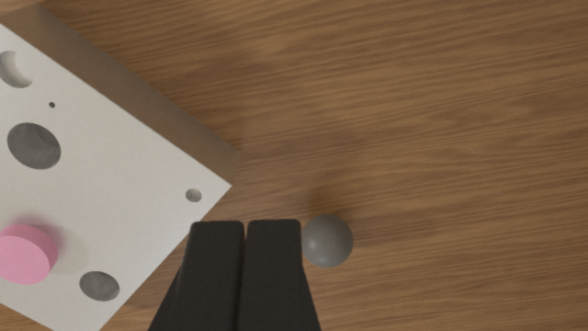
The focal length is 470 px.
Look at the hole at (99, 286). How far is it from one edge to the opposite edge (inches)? 1.2 inches
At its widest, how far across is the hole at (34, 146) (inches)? 1.4 inches
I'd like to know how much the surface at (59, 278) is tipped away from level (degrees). 0 deg
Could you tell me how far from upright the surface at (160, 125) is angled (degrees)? 0 deg
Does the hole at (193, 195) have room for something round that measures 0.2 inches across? yes
